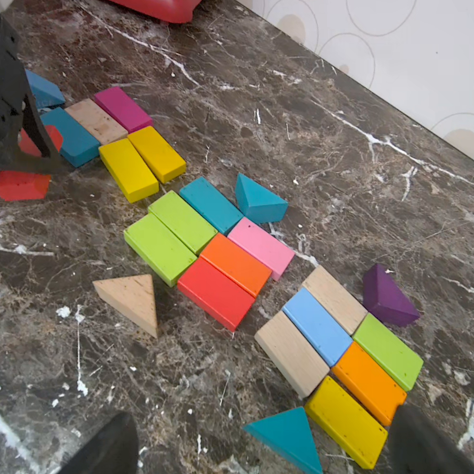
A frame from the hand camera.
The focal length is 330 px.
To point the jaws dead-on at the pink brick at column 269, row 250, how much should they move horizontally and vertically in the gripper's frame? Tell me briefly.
It's 0.1 cm to the right and 5.6 cm down.
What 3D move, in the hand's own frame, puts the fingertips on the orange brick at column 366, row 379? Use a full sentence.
The gripper should go 7.9 cm to the right, 12.5 cm down and 12.7 cm forward.
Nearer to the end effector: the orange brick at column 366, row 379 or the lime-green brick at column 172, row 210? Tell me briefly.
The orange brick is the closer one.
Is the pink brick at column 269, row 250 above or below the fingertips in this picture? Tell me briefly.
The pink brick at column 269, row 250 appears above the fingertips in the picture.
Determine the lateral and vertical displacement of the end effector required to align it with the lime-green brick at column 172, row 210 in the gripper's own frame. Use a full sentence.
It's 8.8 cm to the left and 2.4 cm down in the gripper's frame.
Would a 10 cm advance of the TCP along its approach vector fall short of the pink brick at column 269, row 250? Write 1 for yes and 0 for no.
1
